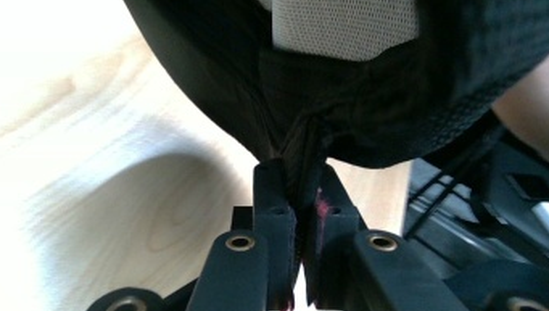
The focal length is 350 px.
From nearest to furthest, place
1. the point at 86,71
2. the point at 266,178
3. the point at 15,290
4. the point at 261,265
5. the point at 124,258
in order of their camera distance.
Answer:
1. the point at 261,265
2. the point at 266,178
3. the point at 15,290
4. the point at 124,258
5. the point at 86,71

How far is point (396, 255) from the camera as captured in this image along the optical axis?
0.227 feet

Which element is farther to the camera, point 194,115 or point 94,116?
point 194,115

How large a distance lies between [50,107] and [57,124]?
17 mm

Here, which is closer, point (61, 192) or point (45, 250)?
point (45, 250)

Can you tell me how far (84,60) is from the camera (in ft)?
0.871

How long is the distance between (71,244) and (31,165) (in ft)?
0.186

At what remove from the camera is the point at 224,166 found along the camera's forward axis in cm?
24.8

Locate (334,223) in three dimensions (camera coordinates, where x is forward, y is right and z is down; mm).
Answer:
(79, 13, 15)

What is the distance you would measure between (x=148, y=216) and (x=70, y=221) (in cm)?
4.1

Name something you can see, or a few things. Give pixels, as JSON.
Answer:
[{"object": "black fabric garment", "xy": [400, 95]}]

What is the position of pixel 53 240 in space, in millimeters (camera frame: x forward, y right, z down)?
(169, -112, 43)

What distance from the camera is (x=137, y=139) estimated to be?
9.19 inches

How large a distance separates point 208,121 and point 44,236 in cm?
14.0

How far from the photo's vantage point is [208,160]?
0.246 m

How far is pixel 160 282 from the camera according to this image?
0.576 feet

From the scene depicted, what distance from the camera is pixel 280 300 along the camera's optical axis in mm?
81

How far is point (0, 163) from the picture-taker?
18.4cm
